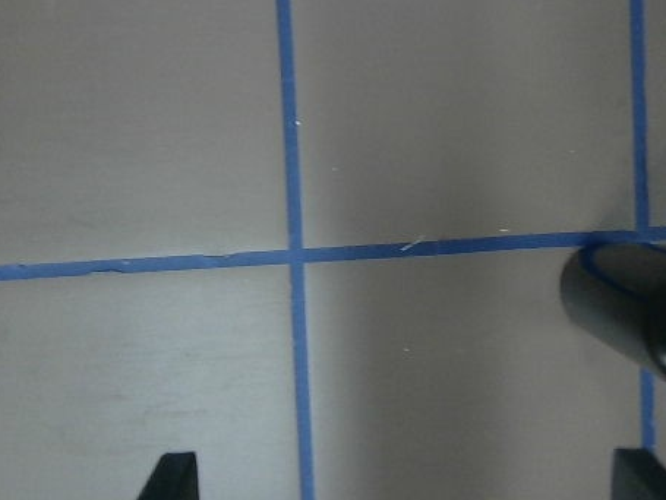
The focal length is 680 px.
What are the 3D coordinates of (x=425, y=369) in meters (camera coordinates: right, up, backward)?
(0.065, -0.084, -0.478)

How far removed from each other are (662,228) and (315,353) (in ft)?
0.845

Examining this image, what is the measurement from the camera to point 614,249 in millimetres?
430

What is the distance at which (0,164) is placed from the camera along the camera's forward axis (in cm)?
47.3

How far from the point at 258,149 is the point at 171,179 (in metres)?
0.063

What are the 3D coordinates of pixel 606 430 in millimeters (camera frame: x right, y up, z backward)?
(193, -127, -479)

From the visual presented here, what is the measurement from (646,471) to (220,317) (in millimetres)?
372

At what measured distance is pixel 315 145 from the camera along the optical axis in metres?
0.467

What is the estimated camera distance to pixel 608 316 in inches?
15.08

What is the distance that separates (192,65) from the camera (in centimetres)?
46.5

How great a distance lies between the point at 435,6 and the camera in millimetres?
457

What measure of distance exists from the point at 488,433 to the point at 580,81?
0.255 meters

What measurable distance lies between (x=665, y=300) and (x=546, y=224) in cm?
15.4

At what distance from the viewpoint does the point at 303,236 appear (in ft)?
1.550

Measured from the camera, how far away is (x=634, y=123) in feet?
1.512

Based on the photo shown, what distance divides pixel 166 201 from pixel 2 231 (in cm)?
11.6

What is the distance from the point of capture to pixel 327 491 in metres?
0.487

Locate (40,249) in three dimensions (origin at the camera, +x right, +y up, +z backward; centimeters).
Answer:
(-20.4, 0.1, -47.7)
